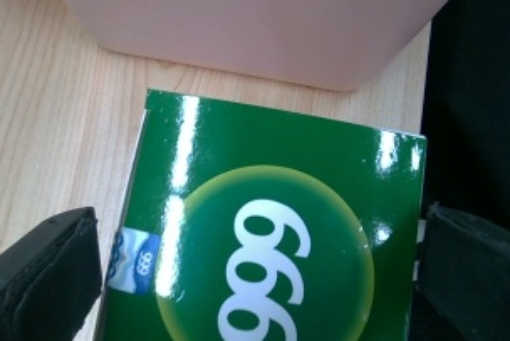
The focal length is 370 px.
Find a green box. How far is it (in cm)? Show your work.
Pixel: (254, 313)
Endpoints: (115, 245), (409, 287)
Apparent size = sqrt((409 - 115)^2 + (287 - 245)^2) = 297 px
Actual size ≈ 6.8 cm
Distance = focal length * actual size / apparent size = 370 * 6.8 / 297 = 8.5 cm
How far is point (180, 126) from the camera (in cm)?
8.1
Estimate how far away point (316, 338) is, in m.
0.09
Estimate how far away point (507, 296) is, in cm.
6.8
